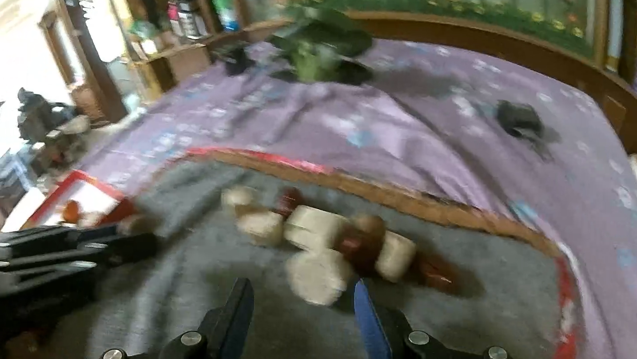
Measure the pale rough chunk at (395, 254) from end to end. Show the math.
Actual size ≈ 2.6 cm
Edge pixels: (388, 280), (402, 236)
Size in the image = √((402 − 388)² + (280 − 236)²) = 46 px
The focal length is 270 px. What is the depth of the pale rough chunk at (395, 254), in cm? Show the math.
Distance from the camera = focal length × actual size ÷ size in the image = 270 × 2.6 ÷ 46 = 15.3 cm
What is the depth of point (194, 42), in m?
1.32
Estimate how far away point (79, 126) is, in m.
2.27
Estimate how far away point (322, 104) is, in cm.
31.6
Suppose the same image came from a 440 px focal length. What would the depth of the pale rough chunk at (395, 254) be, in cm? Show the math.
Distance from the camera = focal length × actual size ÷ size in the image = 440 × 2.6 ÷ 46 = 24.9 cm
